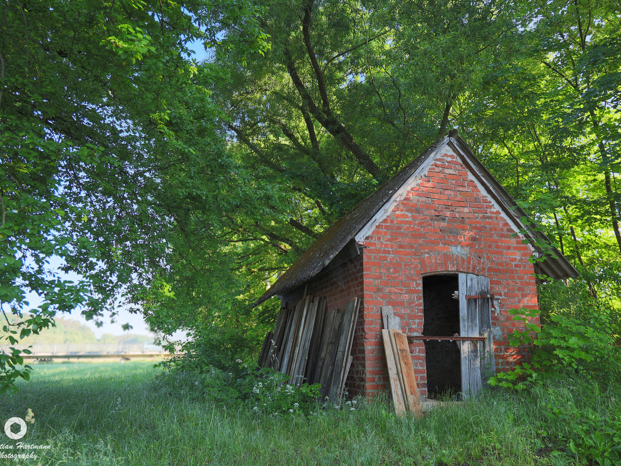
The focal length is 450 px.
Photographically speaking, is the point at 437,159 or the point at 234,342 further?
the point at 234,342

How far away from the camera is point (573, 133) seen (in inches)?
469

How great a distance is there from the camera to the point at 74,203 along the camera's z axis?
27.4ft

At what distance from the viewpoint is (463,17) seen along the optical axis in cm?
1298

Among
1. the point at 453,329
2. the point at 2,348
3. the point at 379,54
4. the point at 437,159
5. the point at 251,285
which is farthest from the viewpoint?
the point at 251,285

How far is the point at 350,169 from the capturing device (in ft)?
52.0

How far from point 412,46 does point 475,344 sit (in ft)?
28.3

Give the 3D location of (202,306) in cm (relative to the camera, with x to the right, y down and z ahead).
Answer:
(-275, 187, 1159)

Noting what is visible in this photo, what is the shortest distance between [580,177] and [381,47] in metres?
8.52

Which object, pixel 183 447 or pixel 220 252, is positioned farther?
pixel 220 252

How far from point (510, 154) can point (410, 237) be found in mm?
8650

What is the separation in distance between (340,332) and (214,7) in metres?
6.22

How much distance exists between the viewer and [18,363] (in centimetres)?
442

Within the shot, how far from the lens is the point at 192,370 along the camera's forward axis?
911 cm

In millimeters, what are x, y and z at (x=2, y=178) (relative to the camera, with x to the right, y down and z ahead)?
(-4079, -718, 6087)

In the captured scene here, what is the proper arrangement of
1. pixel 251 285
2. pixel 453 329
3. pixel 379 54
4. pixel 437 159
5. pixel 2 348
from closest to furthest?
pixel 2 348
pixel 437 159
pixel 453 329
pixel 379 54
pixel 251 285

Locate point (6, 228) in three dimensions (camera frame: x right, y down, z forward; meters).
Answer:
(-3.40, -0.05, 5.14)

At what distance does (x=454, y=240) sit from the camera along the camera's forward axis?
8097 millimetres

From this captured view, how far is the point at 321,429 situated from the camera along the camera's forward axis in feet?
19.6

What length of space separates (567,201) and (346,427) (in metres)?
9.87

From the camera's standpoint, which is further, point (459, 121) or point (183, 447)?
point (459, 121)

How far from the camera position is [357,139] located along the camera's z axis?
15.5 m

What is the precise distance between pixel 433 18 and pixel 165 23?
8.44m
